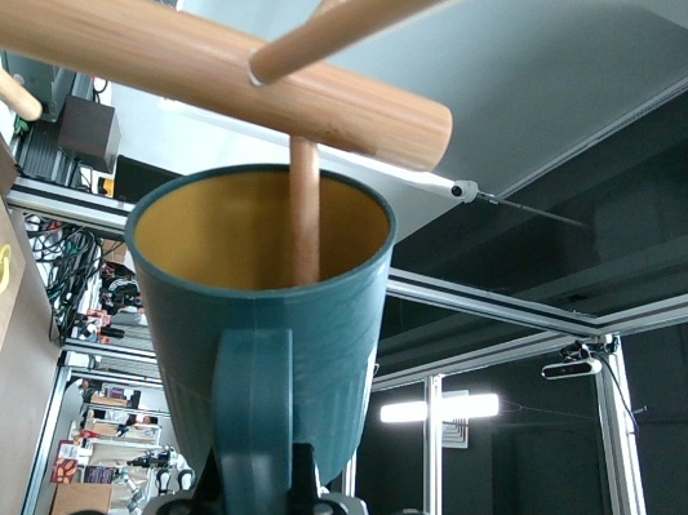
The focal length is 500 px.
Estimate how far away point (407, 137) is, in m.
0.156
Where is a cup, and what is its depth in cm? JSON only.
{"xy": [267, 360], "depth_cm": 11.3}
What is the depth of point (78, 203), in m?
0.740
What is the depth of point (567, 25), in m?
2.432
